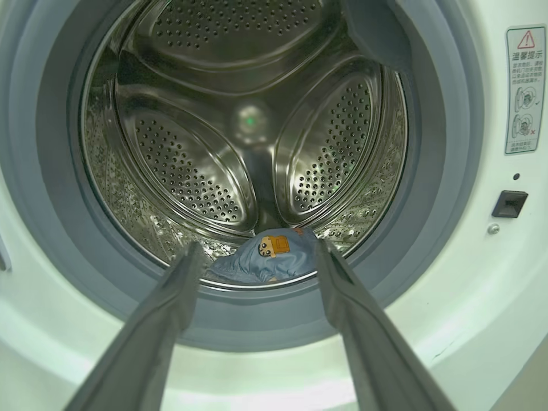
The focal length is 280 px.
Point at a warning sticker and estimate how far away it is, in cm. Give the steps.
Position in the image: (525, 88)
Edge pixels: (525, 152), (526, 27)
Size in pixels = sqrt((526 - 525)^2 + (152 - 27)^2) = 125 px
Physical size ≈ 8.1 cm
Depth = focal length * physical size / size in pixels = 280 * 8.1 / 125 = 18.1 cm
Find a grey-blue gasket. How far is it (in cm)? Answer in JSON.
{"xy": [438, 171], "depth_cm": 20.0}
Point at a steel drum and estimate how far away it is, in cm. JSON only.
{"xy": [244, 114], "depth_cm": 48.9}
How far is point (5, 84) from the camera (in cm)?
15.7
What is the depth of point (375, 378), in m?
0.061
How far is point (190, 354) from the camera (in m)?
0.262
